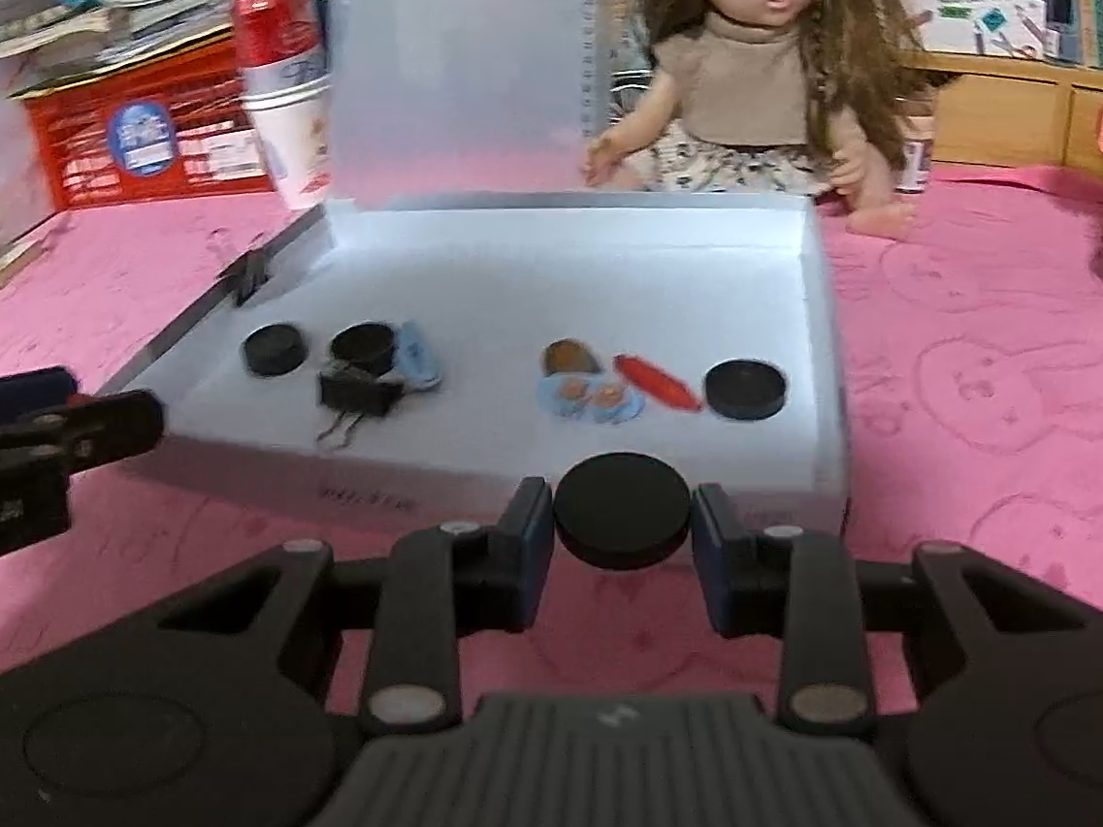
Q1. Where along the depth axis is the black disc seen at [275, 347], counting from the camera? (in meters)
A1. 0.321 m

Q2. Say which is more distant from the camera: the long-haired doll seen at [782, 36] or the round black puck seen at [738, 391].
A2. the long-haired doll

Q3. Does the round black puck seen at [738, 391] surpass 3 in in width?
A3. nope

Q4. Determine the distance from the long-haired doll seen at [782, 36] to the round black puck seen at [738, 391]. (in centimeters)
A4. 25.1 cm

